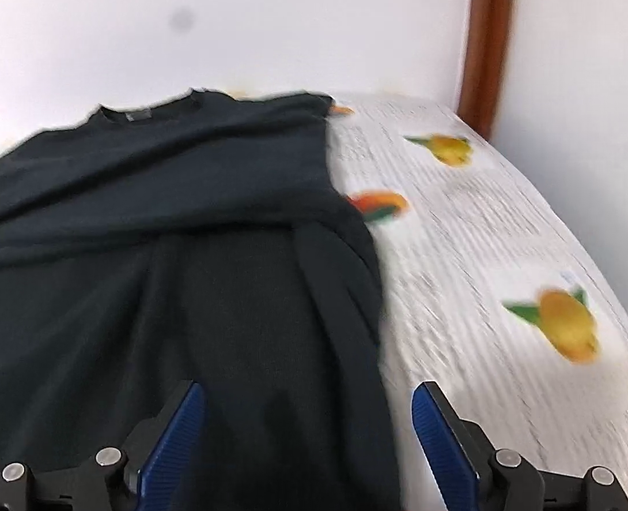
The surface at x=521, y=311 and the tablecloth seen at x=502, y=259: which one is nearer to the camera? The surface at x=521, y=311.
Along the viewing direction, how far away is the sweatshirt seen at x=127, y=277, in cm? ~20.6 cm.
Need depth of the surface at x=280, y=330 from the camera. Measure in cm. ~17.8 cm.
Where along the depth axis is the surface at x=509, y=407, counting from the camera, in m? ~0.150 m.
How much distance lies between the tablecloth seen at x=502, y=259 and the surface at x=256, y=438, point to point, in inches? ~8.1 in.
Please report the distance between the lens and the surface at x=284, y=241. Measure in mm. ~237 mm.
